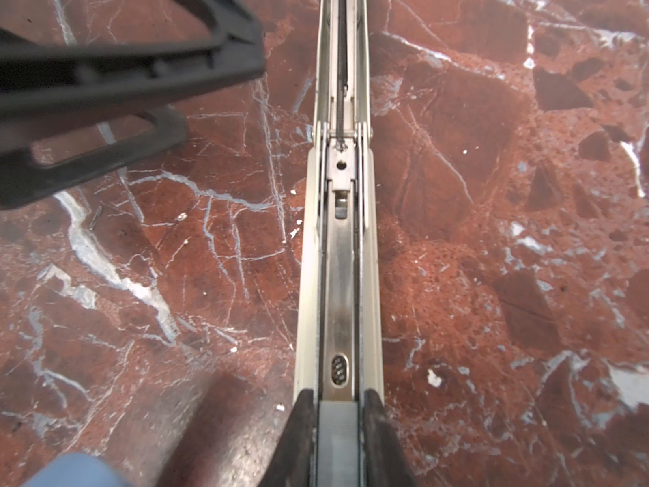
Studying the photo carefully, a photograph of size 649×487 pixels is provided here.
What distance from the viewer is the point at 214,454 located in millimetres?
114

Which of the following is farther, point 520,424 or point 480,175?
point 480,175

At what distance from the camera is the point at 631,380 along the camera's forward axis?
0.103m

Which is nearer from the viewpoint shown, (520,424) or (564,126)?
(520,424)

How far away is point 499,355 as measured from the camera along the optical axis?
0.111m

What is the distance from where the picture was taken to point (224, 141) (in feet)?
0.500

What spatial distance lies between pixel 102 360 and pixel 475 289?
17.1 cm

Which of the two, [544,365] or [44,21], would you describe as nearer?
[544,365]

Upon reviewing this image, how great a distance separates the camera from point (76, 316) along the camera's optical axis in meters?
0.136

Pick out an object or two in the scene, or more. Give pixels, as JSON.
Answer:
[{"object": "stapler", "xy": [340, 274]}]

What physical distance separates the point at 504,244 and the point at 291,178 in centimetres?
10.6

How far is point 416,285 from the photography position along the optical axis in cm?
12.1

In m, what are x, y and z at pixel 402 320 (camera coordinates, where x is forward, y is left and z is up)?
(0.118, -0.034, -0.032)

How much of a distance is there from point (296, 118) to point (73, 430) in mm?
171

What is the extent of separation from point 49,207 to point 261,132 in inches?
4.76

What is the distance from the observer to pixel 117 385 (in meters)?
0.126

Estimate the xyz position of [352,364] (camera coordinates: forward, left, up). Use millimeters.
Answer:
(88, -9, -37)

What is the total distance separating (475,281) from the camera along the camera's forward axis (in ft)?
0.390
